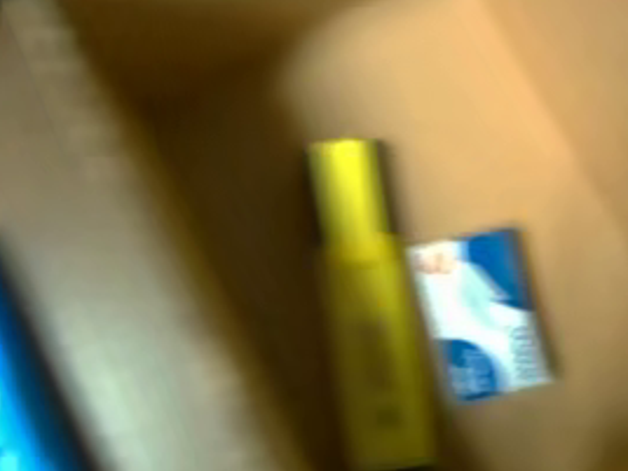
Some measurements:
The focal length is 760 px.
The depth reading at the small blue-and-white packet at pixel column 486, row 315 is 239mm.
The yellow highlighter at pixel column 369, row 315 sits 242mm from the camera.
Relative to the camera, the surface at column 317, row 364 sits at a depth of 256mm.
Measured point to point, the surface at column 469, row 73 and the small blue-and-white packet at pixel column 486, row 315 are 87mm apart.
